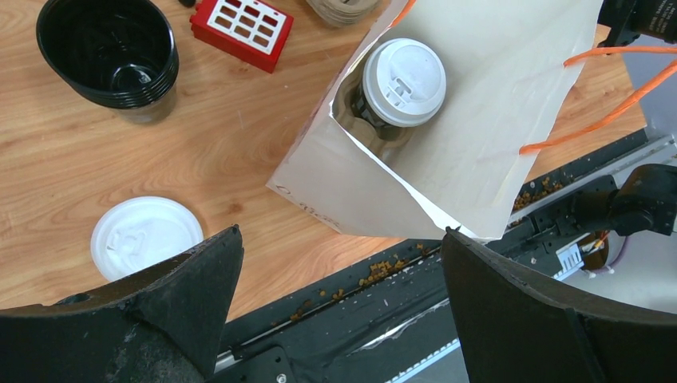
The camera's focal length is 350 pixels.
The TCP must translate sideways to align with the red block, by 11.6 cm to the left.
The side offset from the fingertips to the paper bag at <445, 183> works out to 7.8 cm to the right.
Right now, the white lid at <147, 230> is 26.3 cm from the gripper tips.
